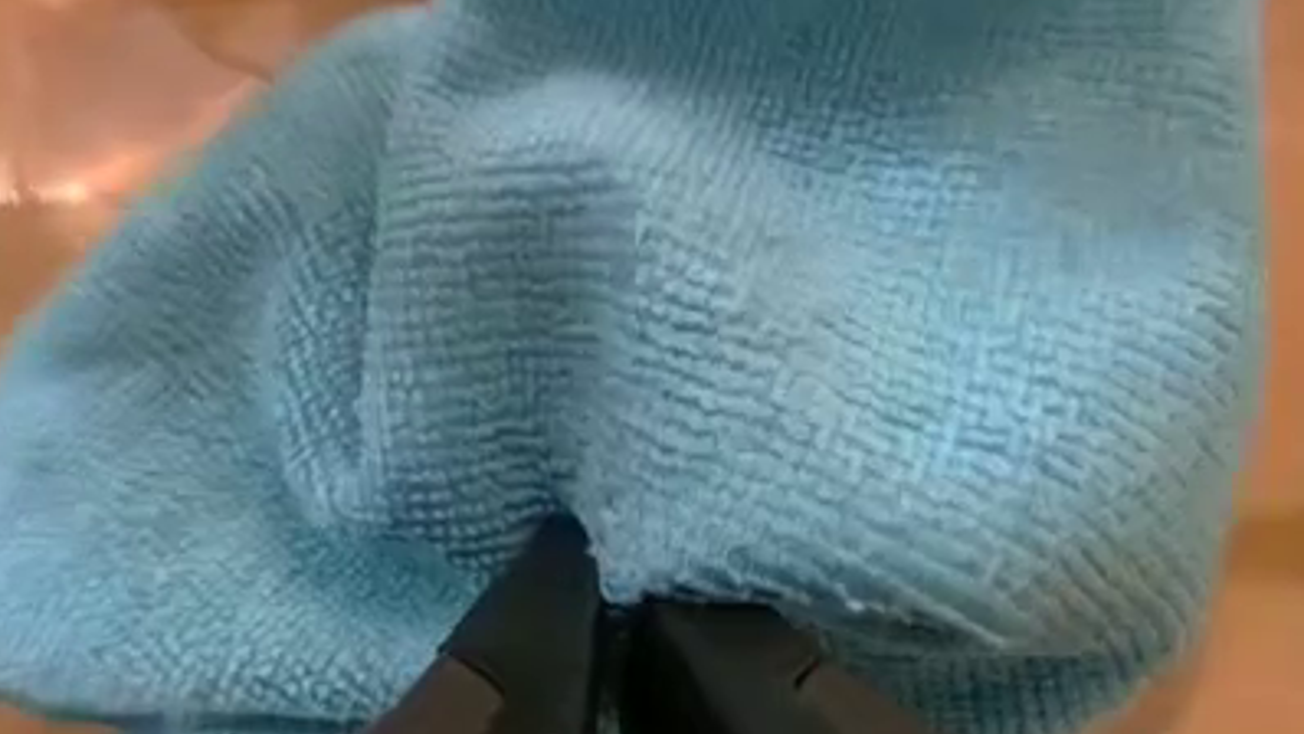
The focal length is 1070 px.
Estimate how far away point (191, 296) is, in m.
0.119
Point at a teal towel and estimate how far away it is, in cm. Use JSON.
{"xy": [771, 217], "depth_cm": 9.7}
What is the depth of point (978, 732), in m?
0.096
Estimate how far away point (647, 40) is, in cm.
10.4
